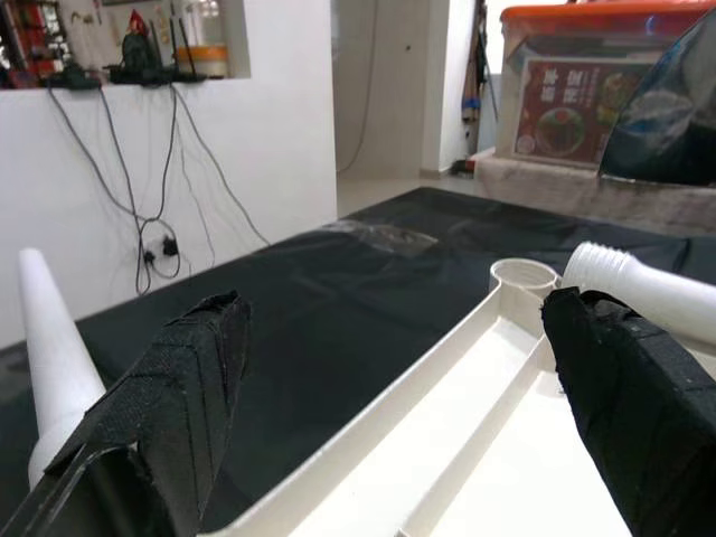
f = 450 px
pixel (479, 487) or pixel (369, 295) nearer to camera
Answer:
pixel (479, 487)
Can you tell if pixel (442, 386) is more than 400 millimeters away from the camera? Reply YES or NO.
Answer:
NO
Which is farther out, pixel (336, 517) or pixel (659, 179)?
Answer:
pixel (659, 179)
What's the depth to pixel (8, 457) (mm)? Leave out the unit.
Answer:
257
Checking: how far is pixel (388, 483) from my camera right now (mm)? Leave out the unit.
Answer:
214
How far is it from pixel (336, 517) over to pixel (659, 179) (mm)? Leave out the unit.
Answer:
818
